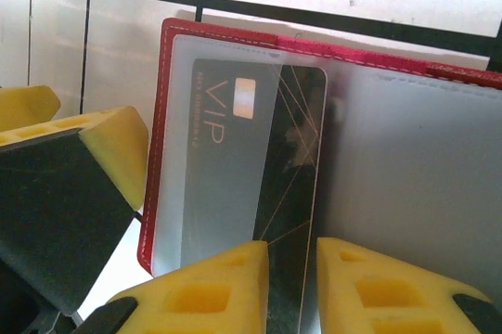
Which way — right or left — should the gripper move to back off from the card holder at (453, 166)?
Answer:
left
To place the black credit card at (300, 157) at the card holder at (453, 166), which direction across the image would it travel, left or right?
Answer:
right
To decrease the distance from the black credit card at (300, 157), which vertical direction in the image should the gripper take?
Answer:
up
